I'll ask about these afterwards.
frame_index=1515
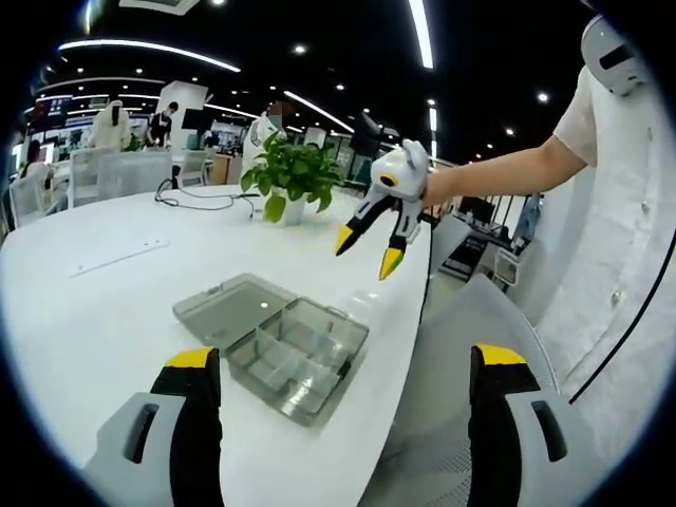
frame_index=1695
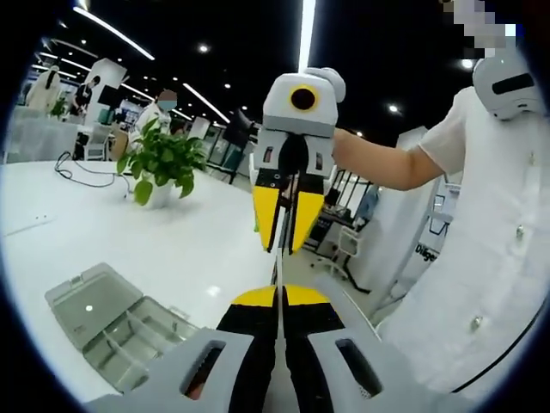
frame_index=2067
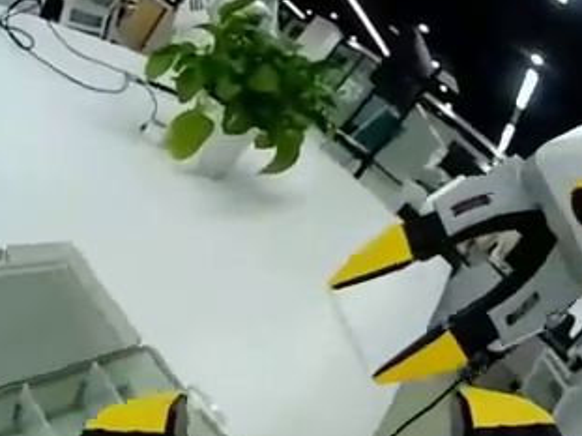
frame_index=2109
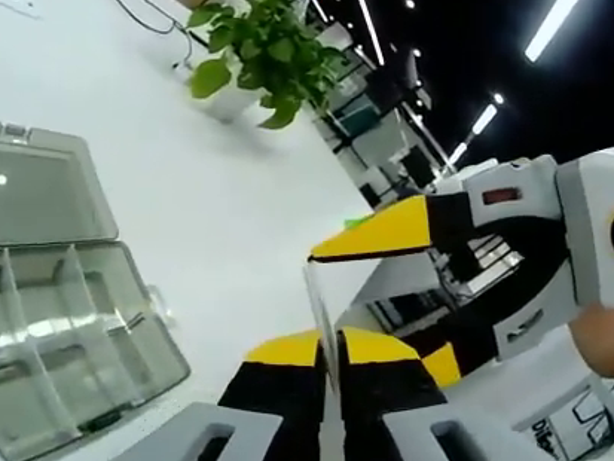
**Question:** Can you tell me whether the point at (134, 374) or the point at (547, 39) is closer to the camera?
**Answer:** the point at (134, 374)

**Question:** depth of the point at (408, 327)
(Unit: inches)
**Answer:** 114 inches

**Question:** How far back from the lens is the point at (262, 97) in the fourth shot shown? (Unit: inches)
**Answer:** 27 inches

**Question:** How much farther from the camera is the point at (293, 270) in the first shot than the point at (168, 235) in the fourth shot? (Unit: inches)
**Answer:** 6 inches

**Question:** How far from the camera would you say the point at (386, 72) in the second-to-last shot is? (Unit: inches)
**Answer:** 76 inches

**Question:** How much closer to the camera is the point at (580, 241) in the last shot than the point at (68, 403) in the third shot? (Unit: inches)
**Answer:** 4 inches

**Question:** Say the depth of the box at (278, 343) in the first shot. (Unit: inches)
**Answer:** 9 inches

